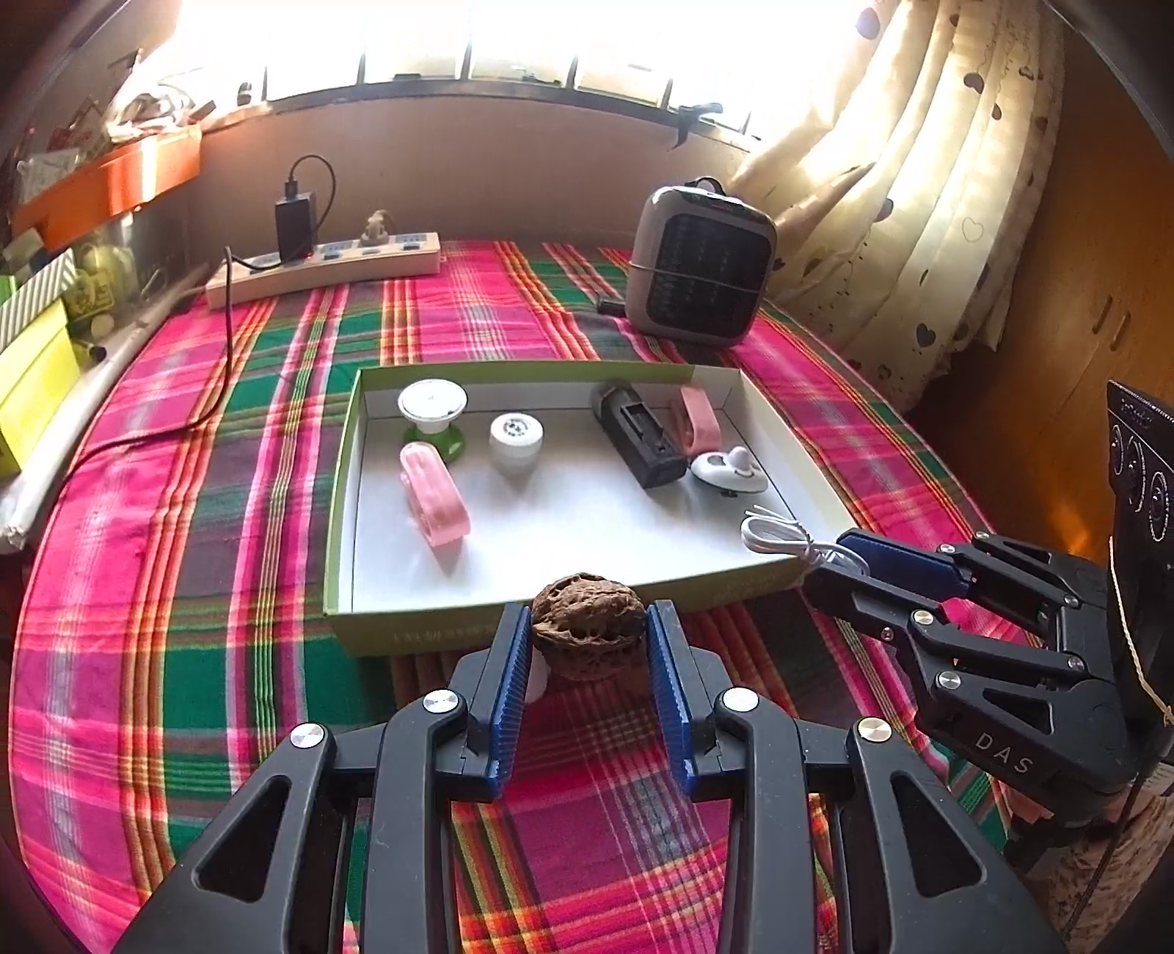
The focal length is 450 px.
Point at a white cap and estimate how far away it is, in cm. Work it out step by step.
Pixel: (516, 439)
Edge pixels: (516, 412), (516, 476)
Apparent size = 476 - 412 = 64 px
True size ≈ 3.4 cm
Distance = focal length * true size / apparent size = 450 * 3.4 / 64 = 23.9 cm
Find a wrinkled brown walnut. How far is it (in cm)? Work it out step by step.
Pixel: (587, 624)
Edge pixels: (589, 574), (589, 682)
Apparent size = 682 - 574 = 108 px
True size ≈ 2.8 cm
Distance = focal length * true size / apparent size = 450 * 2.8 / 108 = 11.7 cm
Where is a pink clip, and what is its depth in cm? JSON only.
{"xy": [433, 493], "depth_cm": 18.3}
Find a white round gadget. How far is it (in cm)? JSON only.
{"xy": [729, 470], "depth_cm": 23.2}
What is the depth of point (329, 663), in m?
0.148
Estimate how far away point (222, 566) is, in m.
0.160
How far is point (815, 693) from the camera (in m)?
0.177
